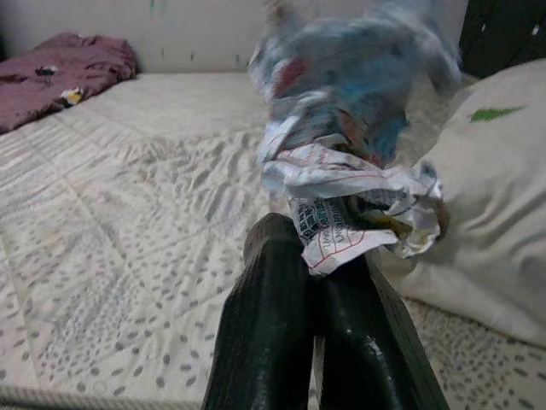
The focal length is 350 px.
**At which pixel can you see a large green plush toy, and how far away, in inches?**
not in view

